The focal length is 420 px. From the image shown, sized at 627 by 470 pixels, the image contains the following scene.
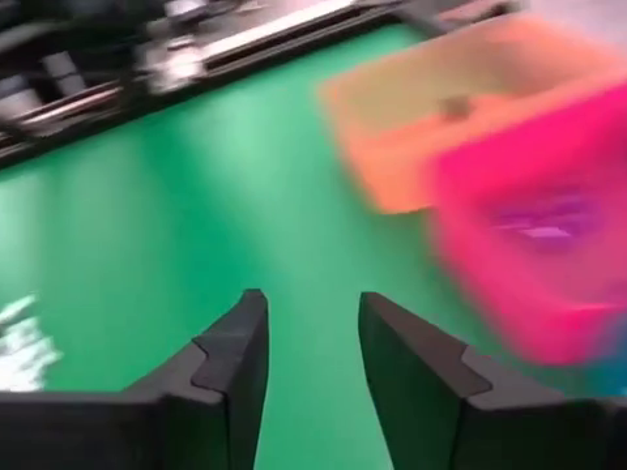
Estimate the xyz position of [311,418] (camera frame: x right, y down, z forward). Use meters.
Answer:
(-0.002, 0.102, 0.235)

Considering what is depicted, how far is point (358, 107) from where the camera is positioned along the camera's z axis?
391 millimetres

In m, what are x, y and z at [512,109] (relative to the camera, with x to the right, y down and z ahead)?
(0.131, -0.084, 0.294)

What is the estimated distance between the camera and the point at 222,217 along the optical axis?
1.211 ft

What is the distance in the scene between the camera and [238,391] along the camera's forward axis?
0.069 m

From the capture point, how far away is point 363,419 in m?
0.231

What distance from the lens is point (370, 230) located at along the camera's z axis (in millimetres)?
330

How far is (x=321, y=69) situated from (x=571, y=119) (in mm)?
322

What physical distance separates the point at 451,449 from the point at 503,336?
21.0 cm

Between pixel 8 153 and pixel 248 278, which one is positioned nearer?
pixel 248 278

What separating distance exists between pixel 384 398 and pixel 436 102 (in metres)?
0.374

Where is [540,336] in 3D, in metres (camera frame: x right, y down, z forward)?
(0.107, 0.048, 0.211)

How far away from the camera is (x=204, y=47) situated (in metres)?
0.582

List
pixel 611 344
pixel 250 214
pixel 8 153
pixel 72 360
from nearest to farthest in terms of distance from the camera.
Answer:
pixel 611 344 → pixel 72 360 → pixel 250 214 → pixel 8 153

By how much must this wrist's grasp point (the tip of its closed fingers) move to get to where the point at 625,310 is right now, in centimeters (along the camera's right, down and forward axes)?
(12.6, 1.2, 7.4)

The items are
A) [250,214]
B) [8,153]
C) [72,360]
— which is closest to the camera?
[72,360]

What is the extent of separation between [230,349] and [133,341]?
25.2 cm

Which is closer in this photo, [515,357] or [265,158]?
[515,357]

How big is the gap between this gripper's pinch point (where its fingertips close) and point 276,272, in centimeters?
20.7

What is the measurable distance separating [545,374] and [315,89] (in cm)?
38.3

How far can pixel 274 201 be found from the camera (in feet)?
1.225

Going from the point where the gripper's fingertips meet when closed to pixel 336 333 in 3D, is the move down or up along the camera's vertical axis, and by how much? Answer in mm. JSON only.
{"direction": "down", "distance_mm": 43}

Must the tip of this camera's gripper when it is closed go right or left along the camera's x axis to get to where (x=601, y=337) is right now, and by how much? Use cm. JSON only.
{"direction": "right", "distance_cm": 12.6}

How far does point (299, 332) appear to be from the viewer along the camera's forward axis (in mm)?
275

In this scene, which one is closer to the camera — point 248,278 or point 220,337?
point 220,337

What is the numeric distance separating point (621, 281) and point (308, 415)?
19.7 centimetres

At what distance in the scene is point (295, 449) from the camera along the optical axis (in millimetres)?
224
